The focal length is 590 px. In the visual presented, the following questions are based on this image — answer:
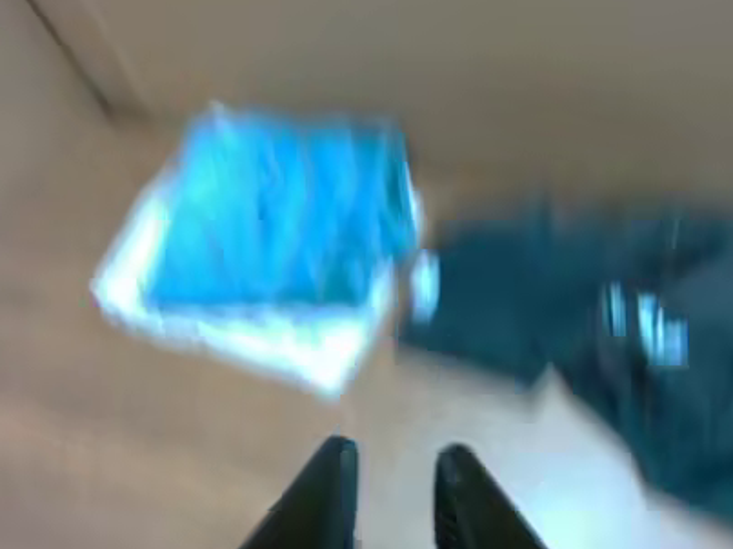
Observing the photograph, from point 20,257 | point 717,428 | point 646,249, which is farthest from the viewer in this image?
point 20,257

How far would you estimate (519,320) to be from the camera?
0.605 metres

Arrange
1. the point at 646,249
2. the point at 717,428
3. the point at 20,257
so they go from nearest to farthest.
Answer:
the point at 717,428, the point at 646,249, the point at 20,257

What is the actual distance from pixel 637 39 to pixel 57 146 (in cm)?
69.4

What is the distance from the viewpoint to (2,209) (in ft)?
2.399

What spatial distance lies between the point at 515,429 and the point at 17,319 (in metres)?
0.538

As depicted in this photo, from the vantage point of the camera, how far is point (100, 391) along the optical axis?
61.3cm

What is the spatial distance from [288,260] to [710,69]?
16.04 inches

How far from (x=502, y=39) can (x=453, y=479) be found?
0.500 meters

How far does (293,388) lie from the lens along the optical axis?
1.955 ft

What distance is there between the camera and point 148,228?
63.1cm

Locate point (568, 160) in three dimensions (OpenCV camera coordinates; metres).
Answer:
(0.216, -0.122, 0.616)

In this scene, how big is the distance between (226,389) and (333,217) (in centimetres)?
20.3

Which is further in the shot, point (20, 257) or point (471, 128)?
point (20, 257)

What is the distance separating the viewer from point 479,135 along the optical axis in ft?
2.049

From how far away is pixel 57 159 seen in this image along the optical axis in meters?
0.766

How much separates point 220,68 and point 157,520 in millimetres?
466

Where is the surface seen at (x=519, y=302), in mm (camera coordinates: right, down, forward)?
(161, 29, 613)

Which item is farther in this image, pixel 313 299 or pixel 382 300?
pixel 382 300

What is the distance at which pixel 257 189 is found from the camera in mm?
617

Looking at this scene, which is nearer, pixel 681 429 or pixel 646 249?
pixel 681 429

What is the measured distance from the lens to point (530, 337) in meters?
0.596

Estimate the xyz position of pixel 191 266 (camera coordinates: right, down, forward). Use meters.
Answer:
(-0.169, -0.008, 0.586)
